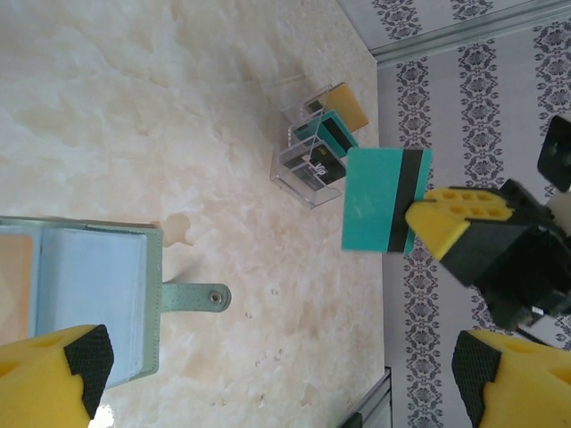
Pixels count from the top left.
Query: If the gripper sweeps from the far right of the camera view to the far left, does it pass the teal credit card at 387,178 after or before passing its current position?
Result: Before.
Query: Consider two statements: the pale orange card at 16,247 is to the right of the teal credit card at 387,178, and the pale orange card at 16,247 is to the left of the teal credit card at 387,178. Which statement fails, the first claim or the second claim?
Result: The first claim.
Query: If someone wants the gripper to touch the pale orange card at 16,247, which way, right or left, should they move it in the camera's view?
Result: Left.
